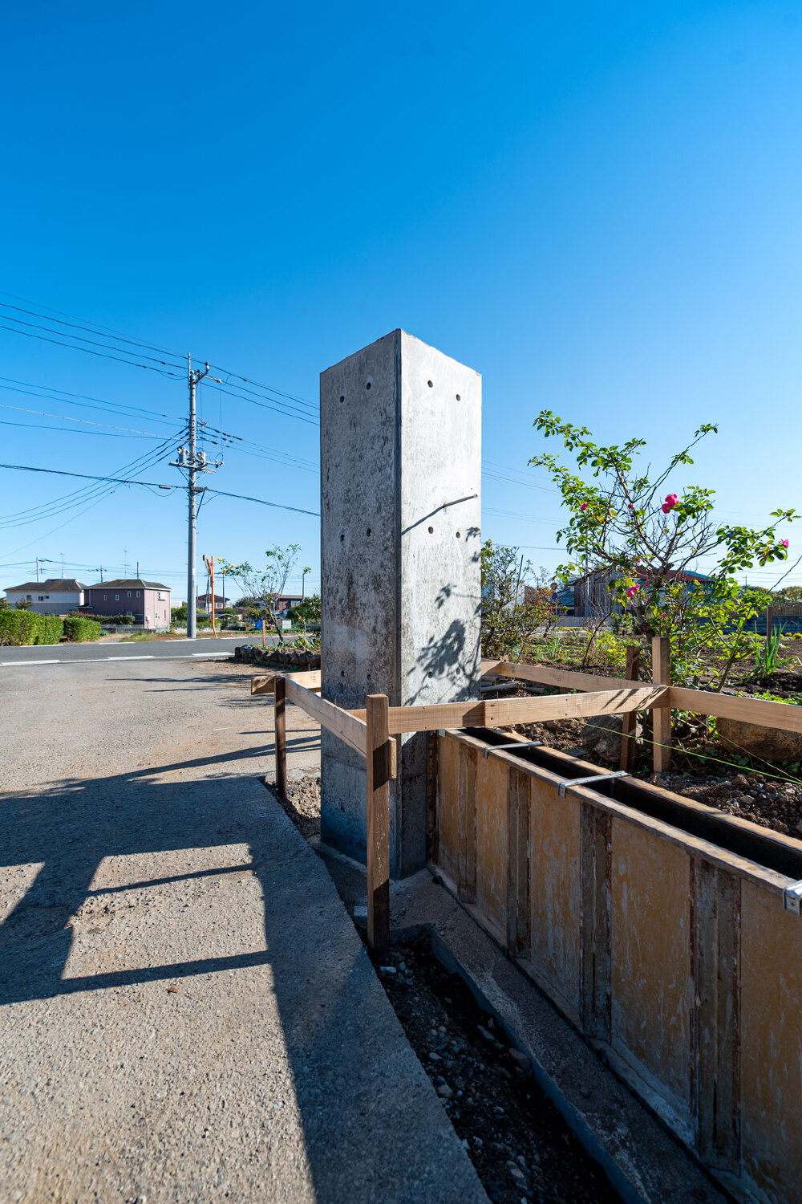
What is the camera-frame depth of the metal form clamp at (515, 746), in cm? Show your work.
Edge pixels: (483, 754), (540, 740)
Real span across the view ~ 28.0 cm
Apparent span = sqrt((540 - 483)**2 + (754 - 740)**2) = 59 px
Focal length ~ 540 px
Distance = focal length * real span / apparent span = 540 * 28.0 / 59 = 256.3 cm
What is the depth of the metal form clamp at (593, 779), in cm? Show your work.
Edge pixels: (558, 795), (625, 771)
Real span across the view ~ 27.3 cm
Apparent span = sqrt((625 - 558)**2 + (795 - 771)**2) = 71 px
Distance = focal length * real span / apparent span = 540 * 27.3 / 71 = 207.6 cm
